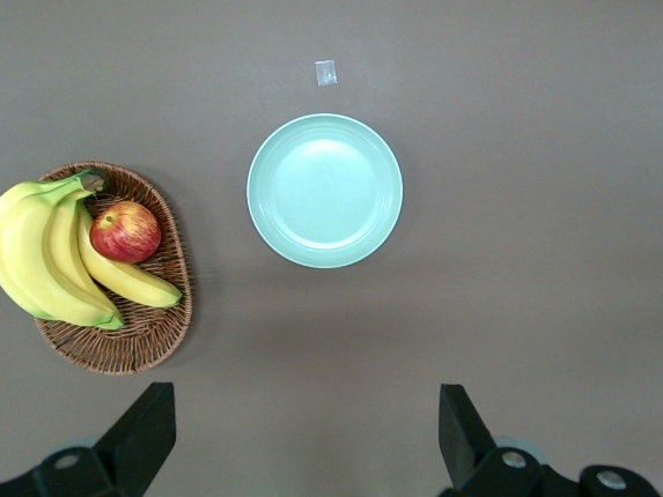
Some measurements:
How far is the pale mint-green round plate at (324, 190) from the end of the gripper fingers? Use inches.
The fingertips are 17.3 inches from the pale mint-green round plate at (324, 190).

